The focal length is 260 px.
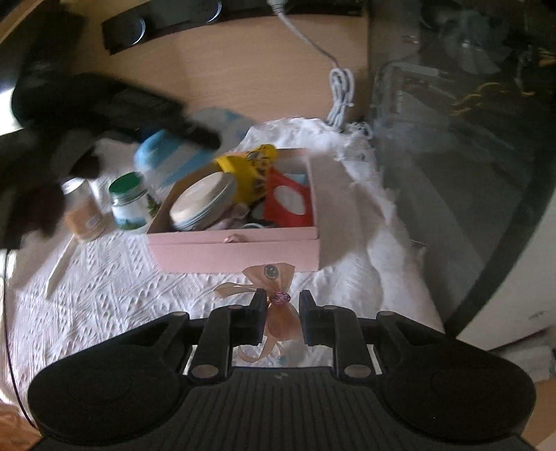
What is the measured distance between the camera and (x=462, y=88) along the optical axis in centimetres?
14.3

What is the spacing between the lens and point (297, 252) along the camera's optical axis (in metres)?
0.278

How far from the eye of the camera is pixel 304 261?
28.8 cm

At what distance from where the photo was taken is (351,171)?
0.347 metres

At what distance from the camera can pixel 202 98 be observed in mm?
436

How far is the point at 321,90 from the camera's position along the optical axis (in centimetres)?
42.3

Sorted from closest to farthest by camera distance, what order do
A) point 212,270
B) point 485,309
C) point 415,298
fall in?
point 485,309
point 415,298
point 212,270

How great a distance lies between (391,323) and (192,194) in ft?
0.933

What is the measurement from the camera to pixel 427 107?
0.670ft

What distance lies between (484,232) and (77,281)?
482 mm

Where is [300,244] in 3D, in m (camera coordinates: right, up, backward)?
(0.019, -0.012, -0.271)

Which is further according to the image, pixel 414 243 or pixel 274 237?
pixel 274 237

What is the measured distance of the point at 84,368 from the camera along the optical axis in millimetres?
45

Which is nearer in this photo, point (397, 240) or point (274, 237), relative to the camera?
point (397, 240)

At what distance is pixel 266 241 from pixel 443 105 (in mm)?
220

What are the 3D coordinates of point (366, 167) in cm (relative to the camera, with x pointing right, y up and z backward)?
(11.3, 8.8, -32.8)

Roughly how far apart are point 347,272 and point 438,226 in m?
0.123

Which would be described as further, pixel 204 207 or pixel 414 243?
pixel 204 207

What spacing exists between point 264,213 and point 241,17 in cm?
35.2

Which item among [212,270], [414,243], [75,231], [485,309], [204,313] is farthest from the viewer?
[75,231]

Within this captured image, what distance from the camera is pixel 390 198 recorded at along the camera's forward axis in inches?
10.76

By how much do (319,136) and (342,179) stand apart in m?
0.088

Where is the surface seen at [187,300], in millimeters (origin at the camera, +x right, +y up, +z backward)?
(-109, -78, -279)
